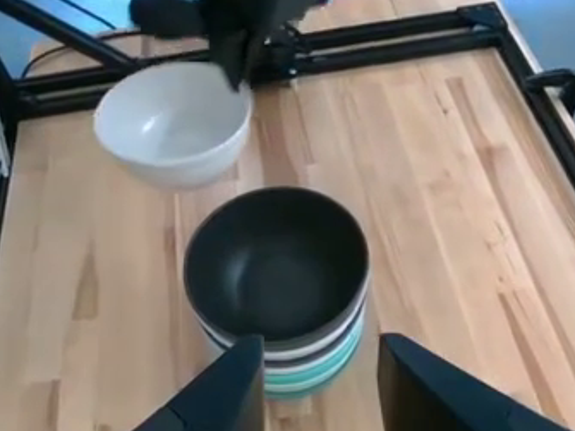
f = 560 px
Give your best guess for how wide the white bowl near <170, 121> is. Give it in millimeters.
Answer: 148
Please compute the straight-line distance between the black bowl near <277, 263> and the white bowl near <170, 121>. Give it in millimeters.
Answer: 196
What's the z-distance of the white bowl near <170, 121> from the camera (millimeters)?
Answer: 584
